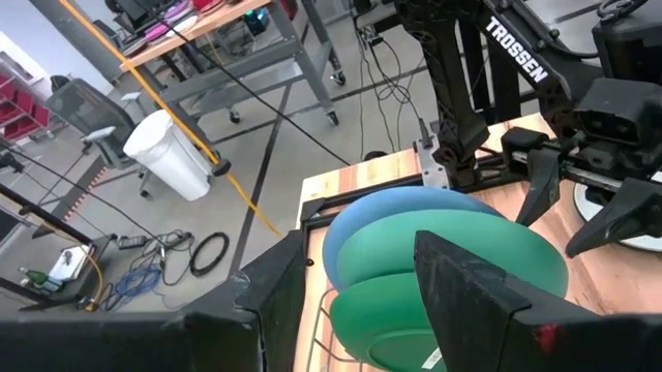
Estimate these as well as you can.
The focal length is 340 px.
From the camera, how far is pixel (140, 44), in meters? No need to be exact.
2.27 m.

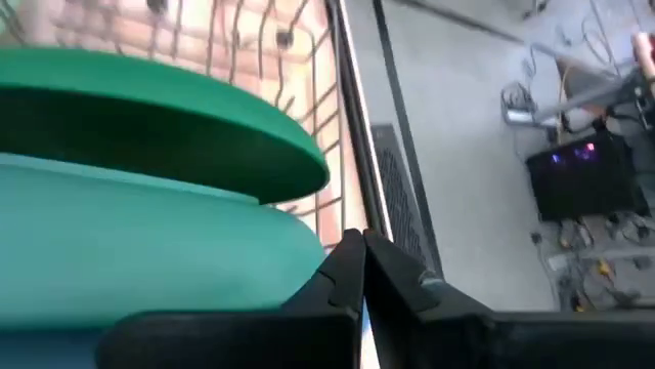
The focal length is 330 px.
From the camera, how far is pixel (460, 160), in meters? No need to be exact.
1.90 m.

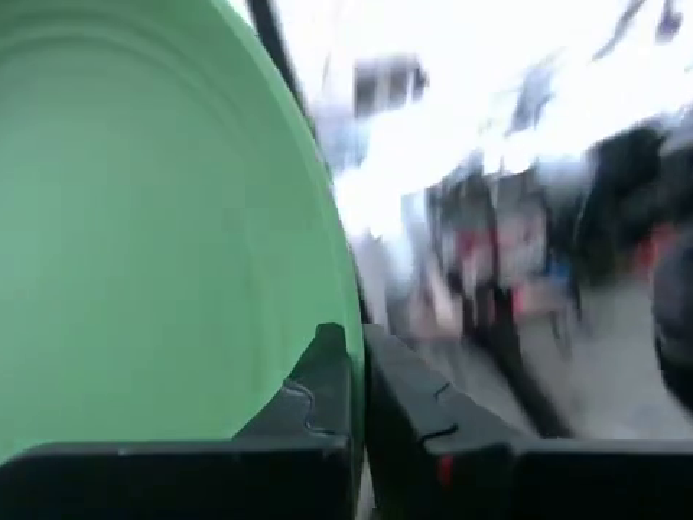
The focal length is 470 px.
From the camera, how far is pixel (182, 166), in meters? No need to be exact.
0.13 m.

